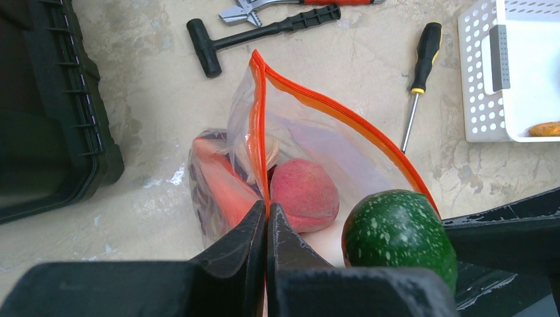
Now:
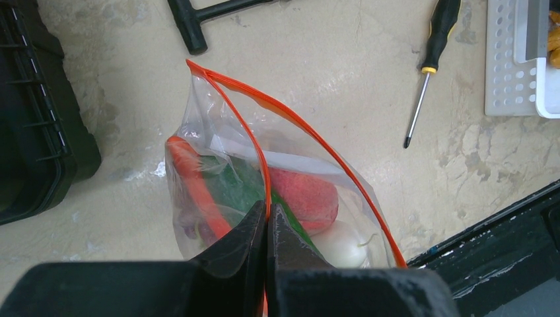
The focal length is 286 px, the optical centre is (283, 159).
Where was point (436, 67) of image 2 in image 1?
[423, 88]
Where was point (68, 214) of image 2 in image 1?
[90, 218]
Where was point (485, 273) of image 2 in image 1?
[486, 285]
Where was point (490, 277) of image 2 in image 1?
[492, 289]
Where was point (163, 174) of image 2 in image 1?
[178, 182]
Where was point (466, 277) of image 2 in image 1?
[468, 289]
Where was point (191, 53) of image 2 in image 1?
[207, 76]
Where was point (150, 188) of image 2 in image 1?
[165, 195]
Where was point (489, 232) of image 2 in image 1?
hidden
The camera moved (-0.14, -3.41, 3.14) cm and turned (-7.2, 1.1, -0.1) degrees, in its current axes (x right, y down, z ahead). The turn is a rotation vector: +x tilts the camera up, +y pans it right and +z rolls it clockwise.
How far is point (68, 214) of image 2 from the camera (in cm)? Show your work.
In image 1: (90, 218)
Lens distortion: small
Without the rotation = (90, 218) rotated by (7.2, -1.1, 0.1) degrees = (85, 181)
Shift in y = 181 − 214 = -33 px
Pixels from centre = 181 − 159 = 22 px
Depth = (focal length × move down − pixels from centre × move ahead) ÷ shift = (286 × (-3.41) − 22 × 3.14) ÷ (-33) = (-975.26 − 69.08) ÷ (-33) = -1044.34 ÷ (-33) = 31.6 cm
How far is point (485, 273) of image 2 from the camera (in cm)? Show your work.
In image 1: (486, 285)
Lens distortion: small
Without the rotation = (486, 285) rotated by (7.2, -1.1, 0.1) degrees = (469, 243)
Shift in y = 243 − 273 = -30 px
Pixels from centre = 243 − 159 = 84 px
Depth = (focal length × move down − pixels from centre × move ahead) ÷ shift = (286 × (-3.41) − 84 × 3.14) ÷ (-30) = (-975.26 − 263.76) ÷ (-30) = -1239.02 ÷ (-30) = 41.3 cm
